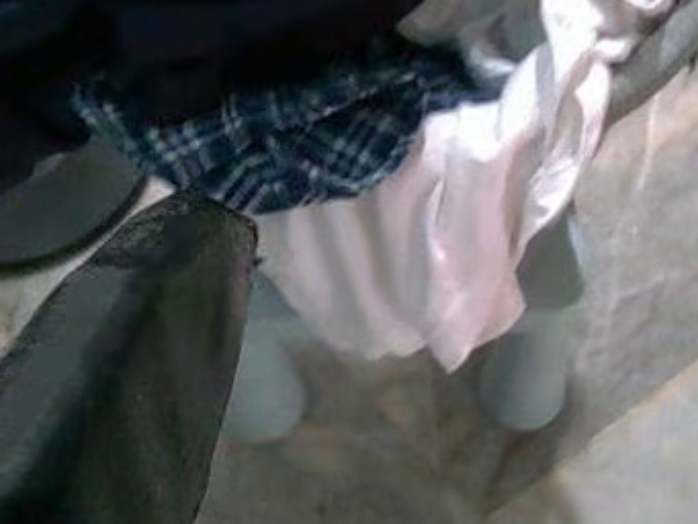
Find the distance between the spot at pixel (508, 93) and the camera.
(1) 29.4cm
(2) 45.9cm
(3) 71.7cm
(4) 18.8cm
1

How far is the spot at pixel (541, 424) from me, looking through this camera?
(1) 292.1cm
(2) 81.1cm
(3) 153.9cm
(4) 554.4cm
2

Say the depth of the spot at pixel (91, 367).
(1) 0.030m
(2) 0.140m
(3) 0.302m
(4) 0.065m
4

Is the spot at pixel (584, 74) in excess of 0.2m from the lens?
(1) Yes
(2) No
1

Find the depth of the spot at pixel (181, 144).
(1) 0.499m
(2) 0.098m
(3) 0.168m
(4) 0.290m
4

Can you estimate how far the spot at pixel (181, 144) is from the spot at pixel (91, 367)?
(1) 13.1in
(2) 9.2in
2

